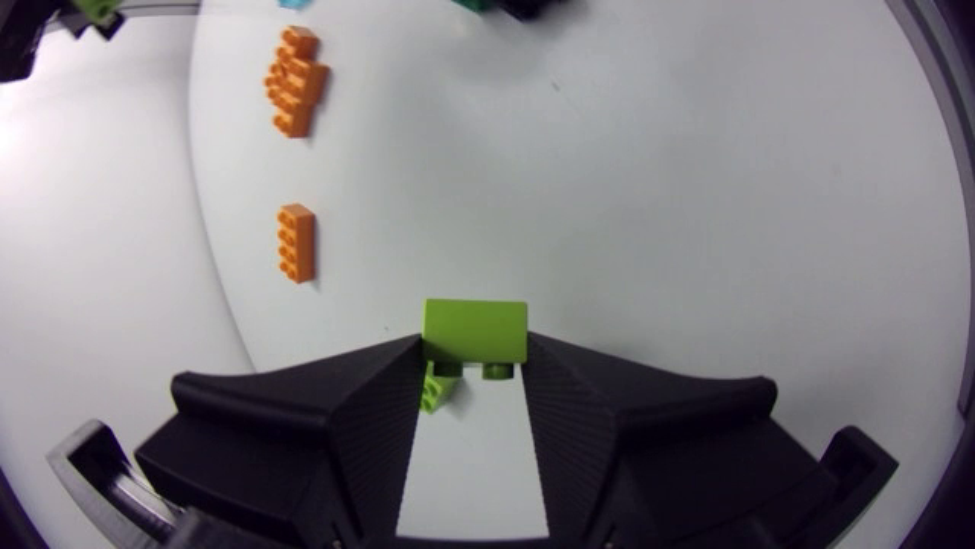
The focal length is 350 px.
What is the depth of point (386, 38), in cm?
18.1
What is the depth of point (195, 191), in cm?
61.4
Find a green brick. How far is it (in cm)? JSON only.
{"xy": [476, 330], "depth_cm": 10.3}
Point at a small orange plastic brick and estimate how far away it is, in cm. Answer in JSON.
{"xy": [296, 218], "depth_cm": 25.3}
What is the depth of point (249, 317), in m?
0.481
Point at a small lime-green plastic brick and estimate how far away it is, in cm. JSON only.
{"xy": [437, 386], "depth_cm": 19.3}
